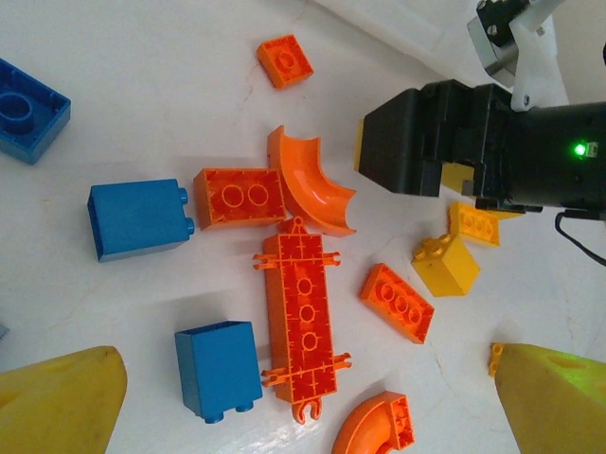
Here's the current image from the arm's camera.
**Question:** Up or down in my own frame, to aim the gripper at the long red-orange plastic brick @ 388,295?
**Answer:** Down.

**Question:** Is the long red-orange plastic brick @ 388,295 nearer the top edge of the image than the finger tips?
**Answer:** Yes.

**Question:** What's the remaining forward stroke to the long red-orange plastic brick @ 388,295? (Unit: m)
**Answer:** 0.158 m.

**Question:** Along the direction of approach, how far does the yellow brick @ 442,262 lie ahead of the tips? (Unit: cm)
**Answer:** 17.6 cm.

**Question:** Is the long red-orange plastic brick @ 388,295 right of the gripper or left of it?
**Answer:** Right.

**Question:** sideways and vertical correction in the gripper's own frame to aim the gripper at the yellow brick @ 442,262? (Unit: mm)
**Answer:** 104 mm to the right, 76 mm down.

